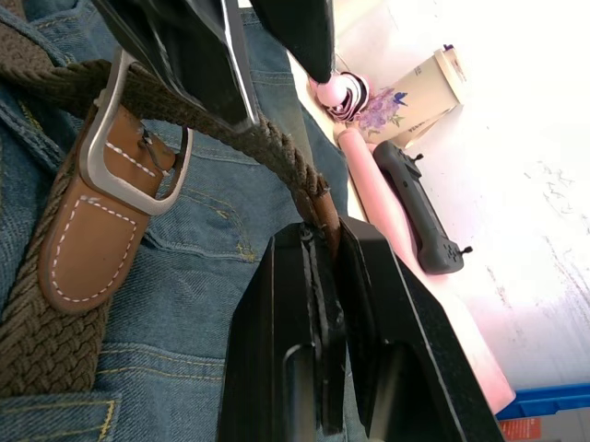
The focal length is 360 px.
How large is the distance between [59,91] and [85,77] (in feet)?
0.034

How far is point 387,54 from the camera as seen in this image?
2.318 ft

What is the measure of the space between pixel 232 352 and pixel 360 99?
0.609 metres

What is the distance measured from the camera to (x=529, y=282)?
1.855ft

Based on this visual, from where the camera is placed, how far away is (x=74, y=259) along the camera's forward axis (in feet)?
0.387

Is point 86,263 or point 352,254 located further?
point 86,263

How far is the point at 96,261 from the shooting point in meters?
0.125

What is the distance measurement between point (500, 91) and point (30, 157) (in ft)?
2.198

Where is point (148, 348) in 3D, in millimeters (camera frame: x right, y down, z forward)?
(-63, 55, 152)

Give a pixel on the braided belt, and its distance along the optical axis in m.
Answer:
[275,151], 0.086 m

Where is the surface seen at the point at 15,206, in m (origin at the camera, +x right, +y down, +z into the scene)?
(-0.094, -0.004, 0.119)

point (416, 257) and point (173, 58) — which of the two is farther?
point (416, 257)

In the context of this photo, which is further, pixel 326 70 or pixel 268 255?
pixel 326 70

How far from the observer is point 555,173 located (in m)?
0.557

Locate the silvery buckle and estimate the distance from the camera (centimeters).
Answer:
(95, 157), 11.5 centimeters

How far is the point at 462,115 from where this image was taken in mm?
632

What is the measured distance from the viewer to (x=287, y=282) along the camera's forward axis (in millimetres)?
65

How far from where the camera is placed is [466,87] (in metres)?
0.578

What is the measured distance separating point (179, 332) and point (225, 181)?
0.470 ft
